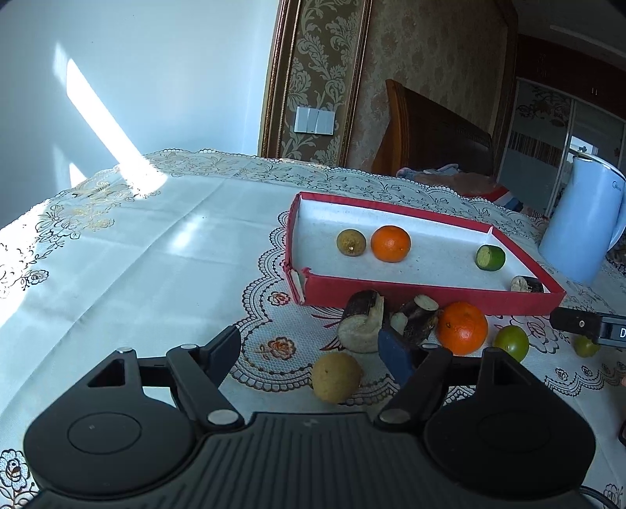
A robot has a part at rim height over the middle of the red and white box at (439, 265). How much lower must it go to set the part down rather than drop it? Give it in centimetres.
Approx. 3.3 centimeters
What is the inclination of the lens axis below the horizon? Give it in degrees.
Approx. 29°
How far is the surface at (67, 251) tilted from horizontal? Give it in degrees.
Approx. 0°
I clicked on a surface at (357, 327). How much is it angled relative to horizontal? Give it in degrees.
Approx. 64°
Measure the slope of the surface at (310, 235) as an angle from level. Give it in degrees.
Approx. 1°
